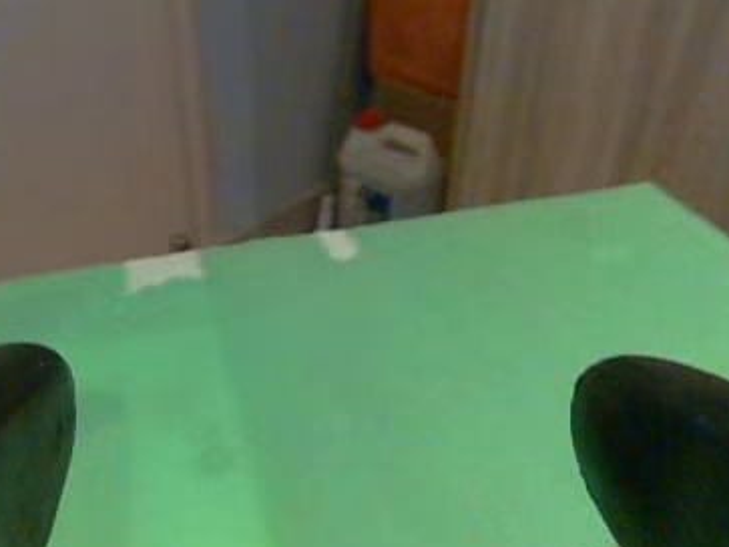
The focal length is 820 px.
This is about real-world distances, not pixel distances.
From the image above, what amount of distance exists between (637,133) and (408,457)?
0.714 meters

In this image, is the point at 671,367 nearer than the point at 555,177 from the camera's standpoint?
Yes

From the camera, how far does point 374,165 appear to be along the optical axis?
3.997ft

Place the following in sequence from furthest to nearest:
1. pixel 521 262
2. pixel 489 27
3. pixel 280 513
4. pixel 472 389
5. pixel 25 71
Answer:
pixel 489 27 > pixel 25 71 > pixel 521 262 > pixel 472 389 > pixel 280 513

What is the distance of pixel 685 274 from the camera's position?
50.1cm

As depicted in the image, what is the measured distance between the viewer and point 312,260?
494mm

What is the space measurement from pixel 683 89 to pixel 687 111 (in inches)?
0.94

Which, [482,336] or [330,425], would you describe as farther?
[482,336]

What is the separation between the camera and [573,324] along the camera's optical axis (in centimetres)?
45.3

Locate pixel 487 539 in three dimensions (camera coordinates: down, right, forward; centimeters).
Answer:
(10.5, 4.8, 32.5)

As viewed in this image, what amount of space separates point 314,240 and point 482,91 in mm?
610

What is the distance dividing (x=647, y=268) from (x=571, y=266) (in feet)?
0.145

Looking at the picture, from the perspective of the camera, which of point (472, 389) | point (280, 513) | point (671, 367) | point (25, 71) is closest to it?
point (671, 367)

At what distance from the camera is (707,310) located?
472 millimetres

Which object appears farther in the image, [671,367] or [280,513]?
[280,513]

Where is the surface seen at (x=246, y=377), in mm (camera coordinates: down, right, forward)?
(52, -59, 401)

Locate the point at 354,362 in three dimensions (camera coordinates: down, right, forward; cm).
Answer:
(4.6, -0.6, 41.5)

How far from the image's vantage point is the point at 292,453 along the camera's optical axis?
36.0 cm

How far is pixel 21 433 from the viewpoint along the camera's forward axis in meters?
0.078

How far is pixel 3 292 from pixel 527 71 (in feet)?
2.406

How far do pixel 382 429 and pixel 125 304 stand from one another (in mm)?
168

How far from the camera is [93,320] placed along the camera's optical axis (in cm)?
43.4

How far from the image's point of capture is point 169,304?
44.9cm
